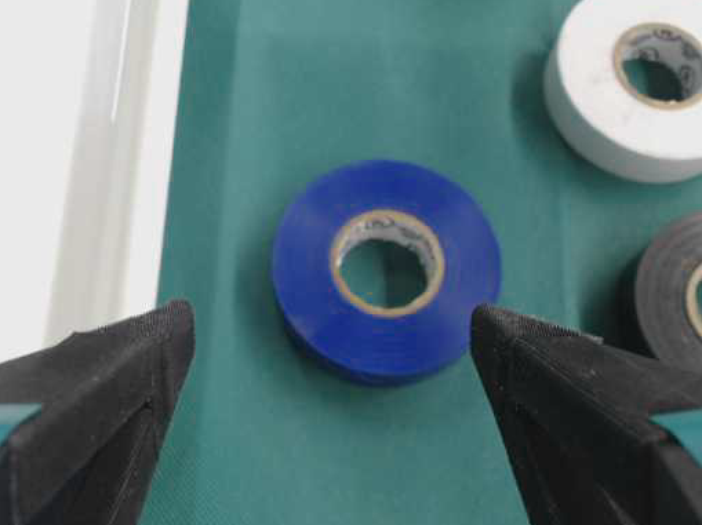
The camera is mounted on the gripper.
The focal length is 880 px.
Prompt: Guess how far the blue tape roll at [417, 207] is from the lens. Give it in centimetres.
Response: 28.8 cm

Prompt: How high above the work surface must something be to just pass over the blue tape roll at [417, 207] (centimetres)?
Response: 1.7 cm

